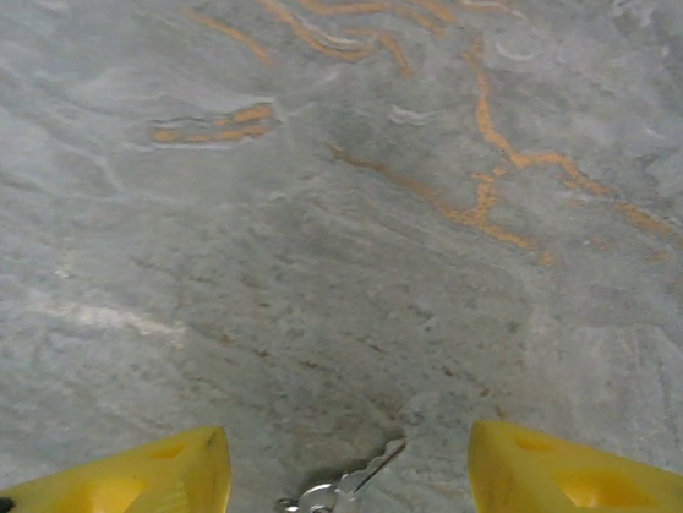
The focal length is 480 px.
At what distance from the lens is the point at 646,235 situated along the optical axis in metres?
0.09

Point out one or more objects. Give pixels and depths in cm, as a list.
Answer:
- small silver key (340, 495): 10.8 cm
- marble table (320, 217): 9.3 cm

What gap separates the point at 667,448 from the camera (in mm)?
103

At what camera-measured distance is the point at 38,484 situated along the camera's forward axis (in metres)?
0.07

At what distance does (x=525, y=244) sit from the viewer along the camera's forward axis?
9.3 centimetres

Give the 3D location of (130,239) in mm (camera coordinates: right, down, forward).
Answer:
(-42, -3, 95)

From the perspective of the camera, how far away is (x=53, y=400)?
104mm

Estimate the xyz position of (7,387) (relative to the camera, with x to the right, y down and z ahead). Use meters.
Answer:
(-0.073, 0.029, 0.104)

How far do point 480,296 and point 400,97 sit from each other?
0.04m

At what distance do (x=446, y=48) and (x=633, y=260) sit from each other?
0.06 metres

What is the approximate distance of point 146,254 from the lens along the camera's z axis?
0.314ft

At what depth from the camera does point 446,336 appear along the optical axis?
98 millimetres

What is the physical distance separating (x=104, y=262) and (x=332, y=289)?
1.82 inches

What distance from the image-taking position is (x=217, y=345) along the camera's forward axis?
10.0 centimetres

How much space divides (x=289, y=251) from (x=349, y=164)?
0.068 ft
